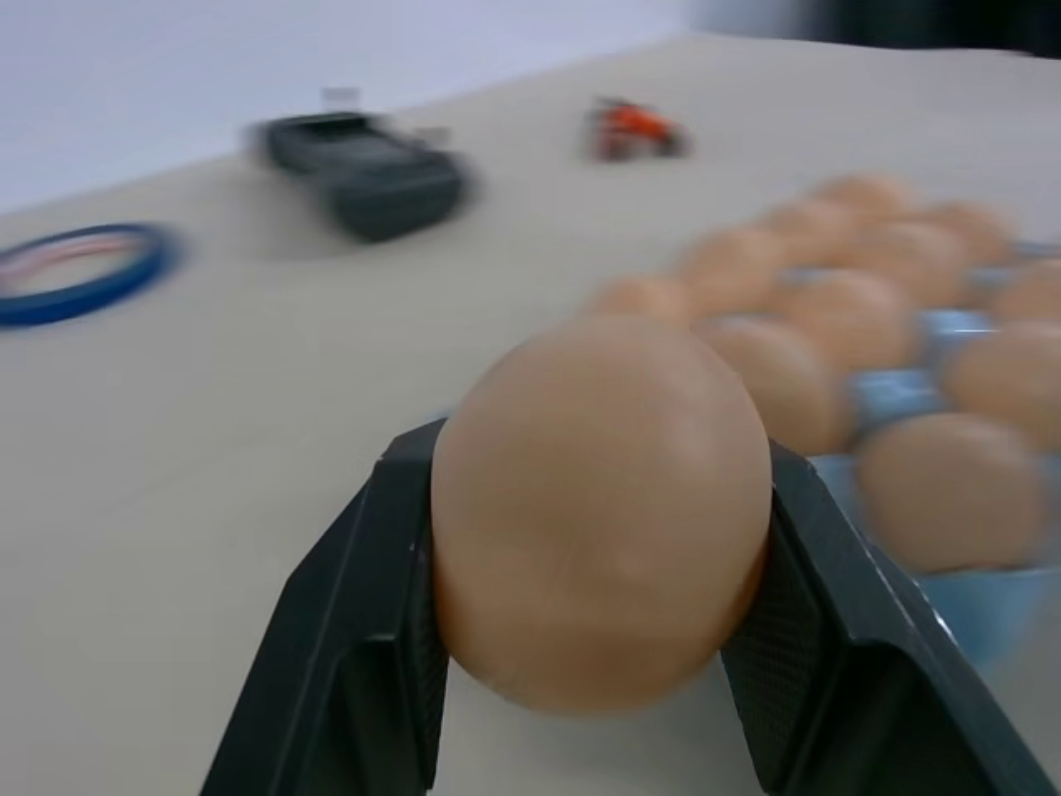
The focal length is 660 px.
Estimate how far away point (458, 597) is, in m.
0.067
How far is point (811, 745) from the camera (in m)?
0.062
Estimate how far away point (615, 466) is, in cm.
6.4
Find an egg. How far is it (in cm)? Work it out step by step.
Position in the image: (602, 465)
Edges: (431, 514), (768, 514)
Size in pixels = 768 - 431 = 337 px
True size ≈ 3.5 cm
Distance = focal length · true size / size in pixels = 660 · 3.5 / 337 = 6.9 cm
